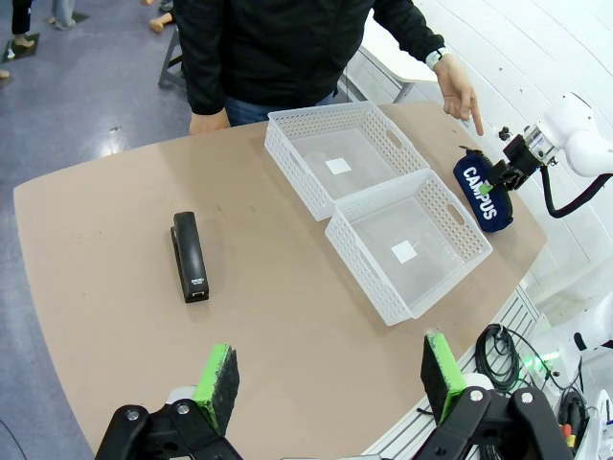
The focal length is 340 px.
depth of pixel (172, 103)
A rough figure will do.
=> Estimated at 1799 mm.
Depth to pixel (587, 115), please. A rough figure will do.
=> About 509 mm.
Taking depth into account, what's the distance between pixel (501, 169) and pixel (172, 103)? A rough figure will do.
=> I'd say 1803 mm.
